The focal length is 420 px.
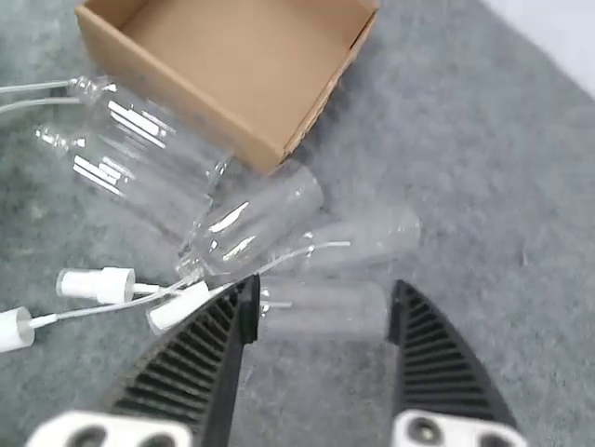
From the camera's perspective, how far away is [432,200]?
0.360 m

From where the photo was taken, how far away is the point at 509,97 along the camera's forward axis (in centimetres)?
41.9

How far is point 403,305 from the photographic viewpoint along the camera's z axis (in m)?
0.121

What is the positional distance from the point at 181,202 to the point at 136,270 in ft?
0.184

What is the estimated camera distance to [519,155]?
401mm

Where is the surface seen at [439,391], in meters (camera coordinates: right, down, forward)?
(0.030, 0.035, 0.088)

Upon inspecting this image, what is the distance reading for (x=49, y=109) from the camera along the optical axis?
294mm

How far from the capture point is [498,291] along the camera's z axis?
35.6 cm

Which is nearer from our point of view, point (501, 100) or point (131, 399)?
point (131, 399)

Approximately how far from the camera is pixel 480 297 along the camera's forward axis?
0.350 metres

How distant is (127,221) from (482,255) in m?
0.286

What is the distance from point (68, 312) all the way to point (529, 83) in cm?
46.2

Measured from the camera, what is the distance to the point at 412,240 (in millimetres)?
345

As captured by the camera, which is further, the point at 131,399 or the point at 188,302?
the point at 188,302

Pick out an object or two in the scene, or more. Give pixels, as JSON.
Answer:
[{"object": "clear bottles", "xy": [149, 141]}]

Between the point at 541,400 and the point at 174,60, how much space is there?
39.9 cm

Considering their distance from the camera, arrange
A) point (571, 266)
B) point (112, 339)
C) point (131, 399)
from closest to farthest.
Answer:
1. point (131, 399)
2. point (112, 339)
3. point (571, 266)

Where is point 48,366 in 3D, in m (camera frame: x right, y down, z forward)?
(-0.150, 0.088, 0.260)
